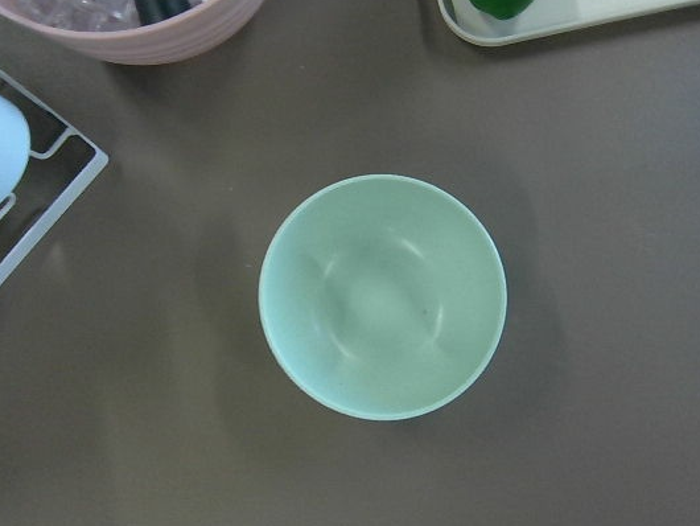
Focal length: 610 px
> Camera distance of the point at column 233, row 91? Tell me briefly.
Looks like 44.3 centimetres.
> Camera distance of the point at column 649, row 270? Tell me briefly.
Looks like 40.5 centimetres.
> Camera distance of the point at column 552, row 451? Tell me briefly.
Looks like 38.5 centimetres.
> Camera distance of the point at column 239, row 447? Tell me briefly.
Looks like 39.6 centimetres.
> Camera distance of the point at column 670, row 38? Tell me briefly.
Looks like 43.4 centimetres.
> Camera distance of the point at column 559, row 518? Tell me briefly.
Looks like 37.7 centimetres.
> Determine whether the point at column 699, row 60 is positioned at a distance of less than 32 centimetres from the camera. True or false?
false
